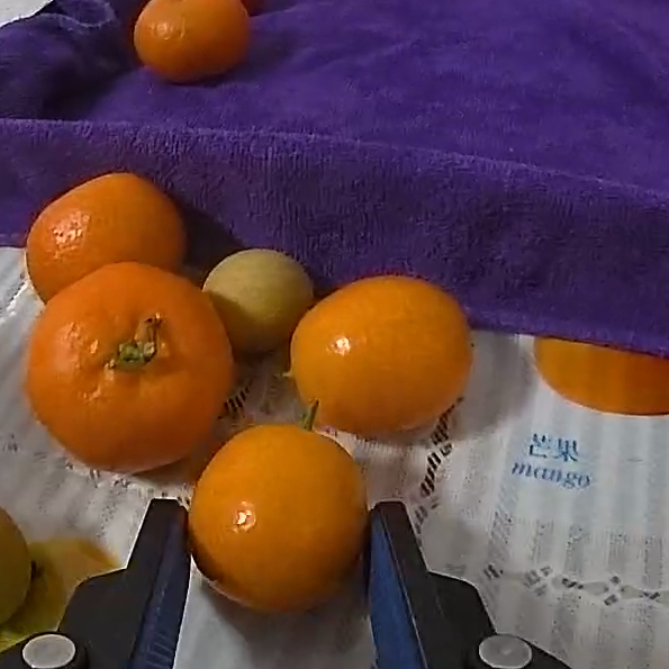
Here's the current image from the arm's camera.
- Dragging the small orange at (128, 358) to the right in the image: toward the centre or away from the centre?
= toward the centre
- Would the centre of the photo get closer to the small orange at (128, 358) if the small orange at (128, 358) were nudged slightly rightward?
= yes
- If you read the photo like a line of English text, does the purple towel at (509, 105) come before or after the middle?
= after
